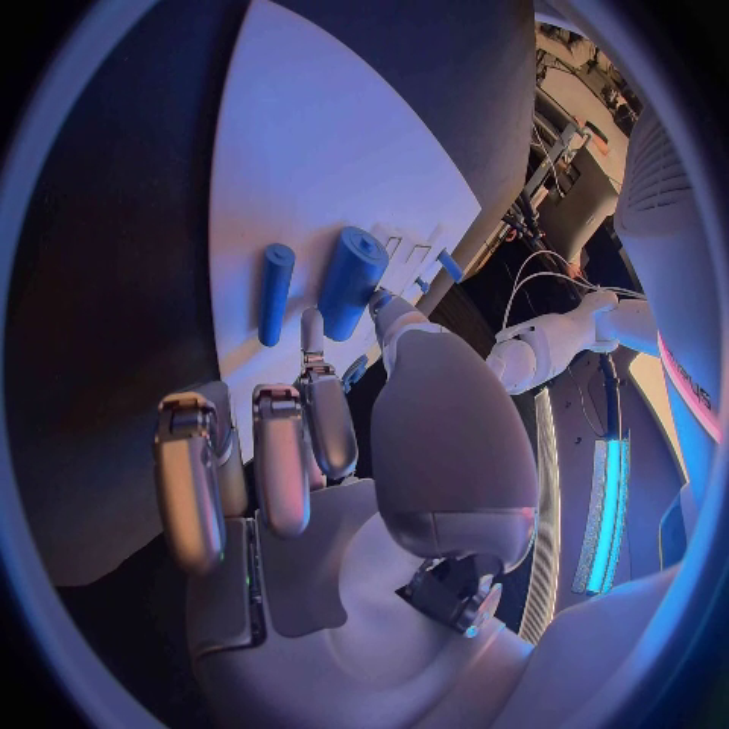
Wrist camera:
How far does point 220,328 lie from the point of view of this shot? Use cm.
roughly 9.5cm
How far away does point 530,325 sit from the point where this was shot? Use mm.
roughly 336mm
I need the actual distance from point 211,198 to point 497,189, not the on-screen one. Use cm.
roughly 43.0cm
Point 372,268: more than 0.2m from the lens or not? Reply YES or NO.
NO
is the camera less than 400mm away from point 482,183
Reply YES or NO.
YES
